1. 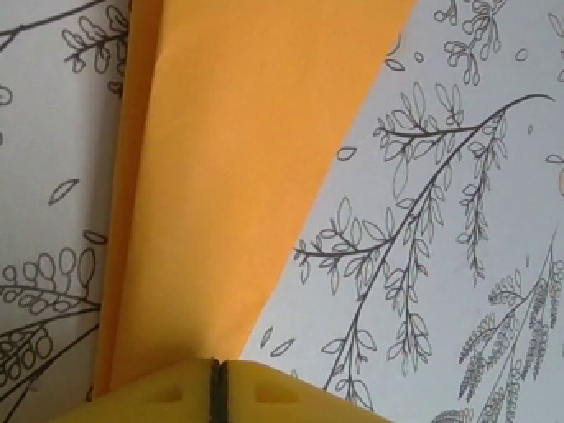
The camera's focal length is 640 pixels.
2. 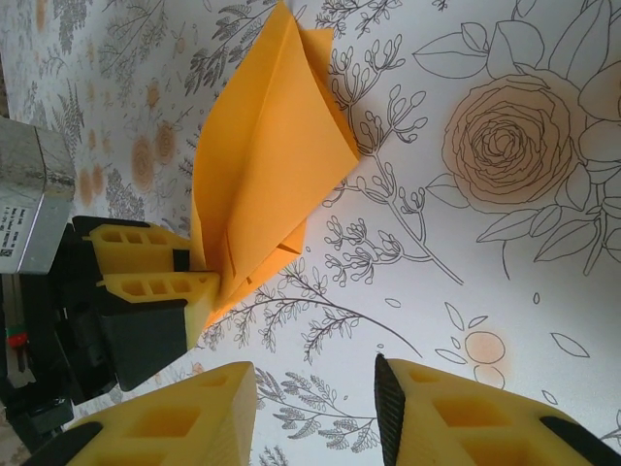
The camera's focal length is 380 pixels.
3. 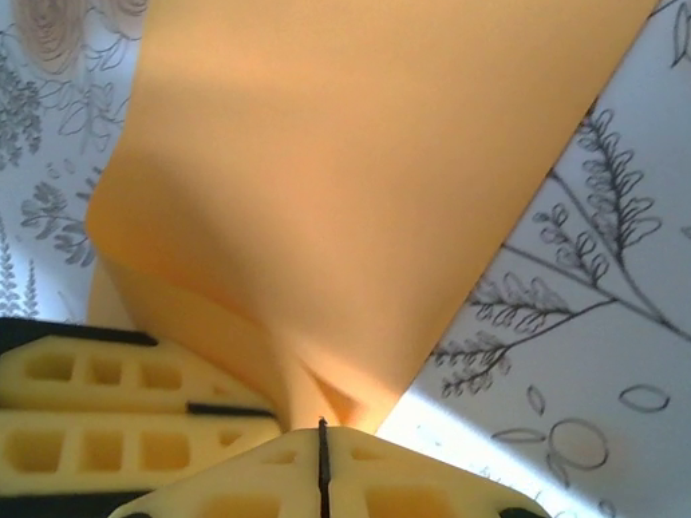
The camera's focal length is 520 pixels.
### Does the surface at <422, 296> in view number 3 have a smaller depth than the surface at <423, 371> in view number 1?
yes

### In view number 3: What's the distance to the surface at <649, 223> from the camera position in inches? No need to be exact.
3

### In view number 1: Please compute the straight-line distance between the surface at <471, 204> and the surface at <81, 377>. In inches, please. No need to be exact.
4

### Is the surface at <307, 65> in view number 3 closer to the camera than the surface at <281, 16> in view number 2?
yes

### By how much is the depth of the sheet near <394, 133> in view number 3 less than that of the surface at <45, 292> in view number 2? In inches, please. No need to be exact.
2

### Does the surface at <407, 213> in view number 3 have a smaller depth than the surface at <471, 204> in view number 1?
yes

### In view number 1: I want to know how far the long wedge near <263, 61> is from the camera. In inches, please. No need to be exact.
4

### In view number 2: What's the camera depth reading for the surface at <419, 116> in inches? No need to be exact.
5

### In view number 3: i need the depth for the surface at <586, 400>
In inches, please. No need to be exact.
3

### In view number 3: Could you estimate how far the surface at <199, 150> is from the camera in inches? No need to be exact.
5

